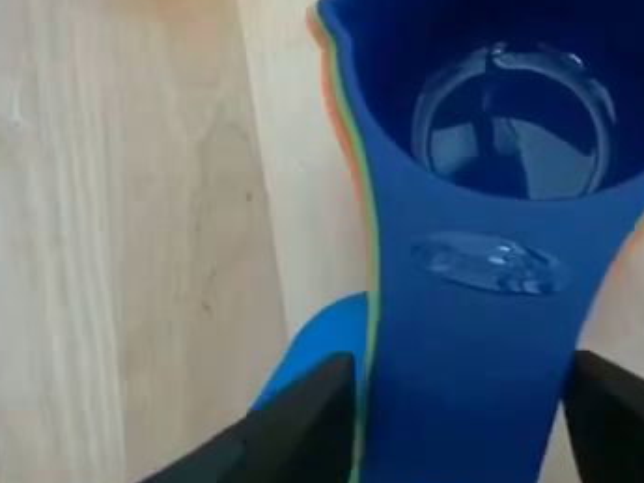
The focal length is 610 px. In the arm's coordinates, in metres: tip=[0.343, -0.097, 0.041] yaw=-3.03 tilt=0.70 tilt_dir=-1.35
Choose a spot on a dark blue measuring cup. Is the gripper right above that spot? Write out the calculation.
Dark blue measuring cup: at (547, 84)
Spot straight below the gripper: (457, 375)
Gap right in the image ~ 0.023 m
Gap up in the image ~ 0.069 m
Image right, in the arm's axes = (cos(yaw), sin(yaw)) = (cos(-3.03), sin(-3.03)) = (-0.994, -0.111)
Image up, in the arm's axes = (-sin(yaw), cos(yaw)) = (0.111, -0.994)
Move = gap right * image right + gap up * image up = 0.023 * (-0.994, -0.111) + 0.069 * (0.111, -0.994) = (-0.015, -0.071) m
Target = tip + move = (0.343, -0.097) + (-0.015, -0.071) = (0.328, -0.168) m
Distance to move = sqrt((-0.015)**2 + (-0.071)**2) = 0.073 m
Lined up (within 0.02 m)? 0.073 >= 0.02, so no
